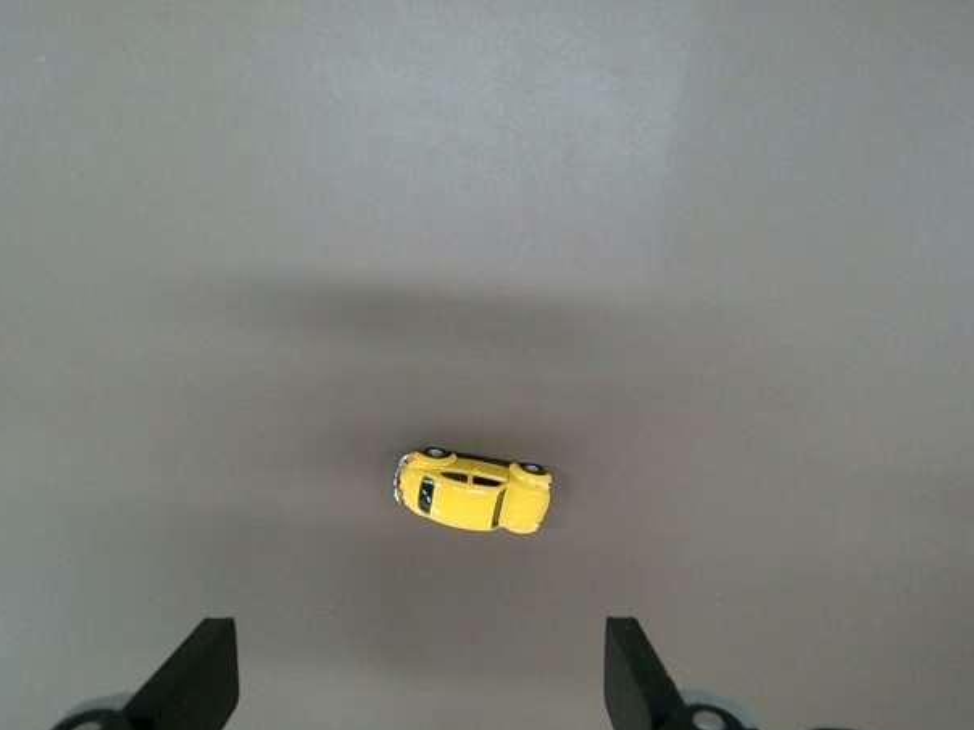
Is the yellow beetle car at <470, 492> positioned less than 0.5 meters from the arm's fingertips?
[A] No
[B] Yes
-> B
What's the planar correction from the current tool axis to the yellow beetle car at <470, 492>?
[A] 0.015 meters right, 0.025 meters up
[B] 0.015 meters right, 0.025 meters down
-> B
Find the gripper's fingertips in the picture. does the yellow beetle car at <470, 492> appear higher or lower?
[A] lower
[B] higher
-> B
